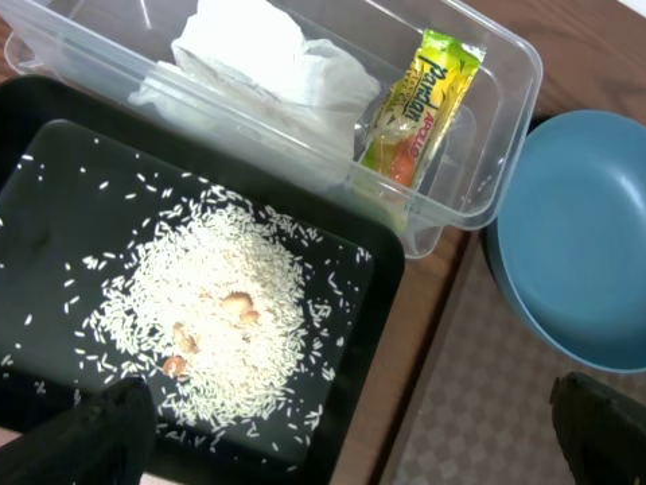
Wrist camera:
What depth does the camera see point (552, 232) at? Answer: approx. 35.9 cm
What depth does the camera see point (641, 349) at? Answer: approx. 32.1 cm
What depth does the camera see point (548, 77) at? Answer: approx. 39.0 cm
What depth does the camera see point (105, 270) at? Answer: approx. 29.4 cm
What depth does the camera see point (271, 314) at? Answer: approx. 30.7 cm
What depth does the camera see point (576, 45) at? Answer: approx. 40.3 cm
